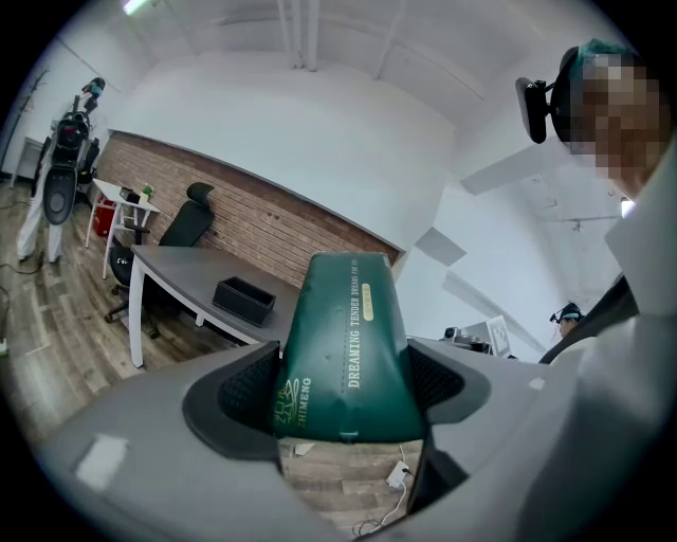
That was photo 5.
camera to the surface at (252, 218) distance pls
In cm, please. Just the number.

119.1

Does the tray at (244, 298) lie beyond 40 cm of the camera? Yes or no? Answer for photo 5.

yes

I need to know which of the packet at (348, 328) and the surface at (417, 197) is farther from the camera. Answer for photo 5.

surface at (417, 197)

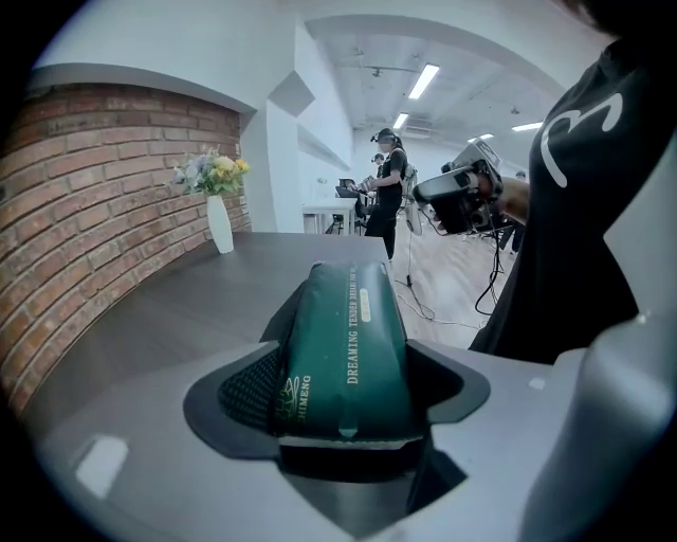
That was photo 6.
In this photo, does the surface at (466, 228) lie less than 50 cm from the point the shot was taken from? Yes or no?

yes

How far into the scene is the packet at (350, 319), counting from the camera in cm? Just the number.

9.7

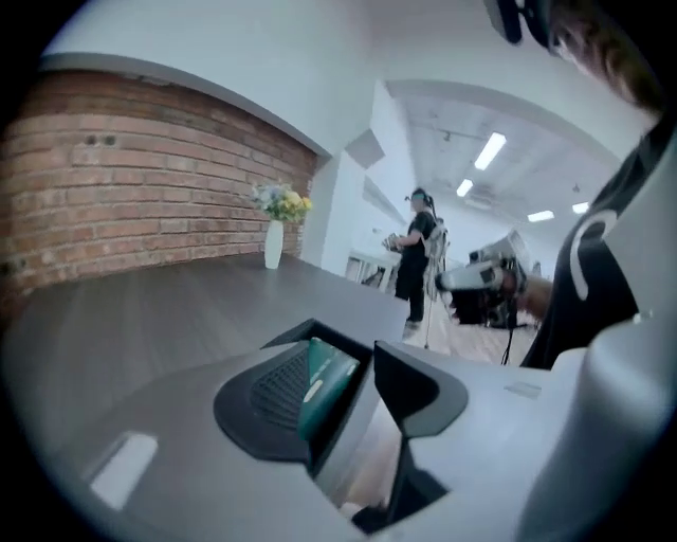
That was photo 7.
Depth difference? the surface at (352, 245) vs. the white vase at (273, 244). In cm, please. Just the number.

113.4

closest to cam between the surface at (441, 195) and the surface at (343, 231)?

surface at (343, 231)

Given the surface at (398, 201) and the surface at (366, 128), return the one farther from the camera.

surface at (398, 201)

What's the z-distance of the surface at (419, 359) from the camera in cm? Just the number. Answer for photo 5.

7.1

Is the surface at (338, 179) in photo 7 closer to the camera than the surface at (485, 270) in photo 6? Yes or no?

yes

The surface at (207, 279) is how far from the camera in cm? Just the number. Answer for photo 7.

44.8

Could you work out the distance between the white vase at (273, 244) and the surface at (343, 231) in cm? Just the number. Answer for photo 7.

68.3

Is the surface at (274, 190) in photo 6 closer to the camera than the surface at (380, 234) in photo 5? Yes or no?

yes

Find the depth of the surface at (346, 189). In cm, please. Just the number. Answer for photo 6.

253.0

